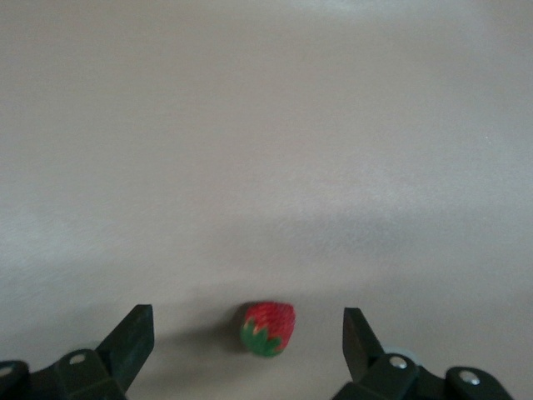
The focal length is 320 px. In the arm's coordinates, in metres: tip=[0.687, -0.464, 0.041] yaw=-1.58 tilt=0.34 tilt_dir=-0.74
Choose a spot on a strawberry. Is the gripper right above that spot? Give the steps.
Strawberry: pixel (268, 329)
Going straight down, the gripper lands at: (240, 315)
Gap right in the picture ≈ 0.014 m
Gap up in the picture ≈ -0.007 m
Picture right, in the arm's axes = (cos(yaw), sin(yaw)) = (cos(-1.58), sin(-1.58)) = (-0.009, -1.000)
Picture up, in the arm's axes = (-sin(yaw), cos(yaw)) = (1.000, -0.009)
Move = gap right * picture right + gap up * picture up = 0.014 * (-0.009, -1.000) + (-0.007) * (1.000, -0.009) = (-0.007, -0.014) m
New position = tip + move = (0.687, -0.464) + (-0.007, -0.014) = (0.680, -0.478) m
Length of the move = sqrt((-0.007)^2 + (-0.014)^2) = 0.016 m
Lined up (within 0.02 m)? 0.016 < 0.02, so yes
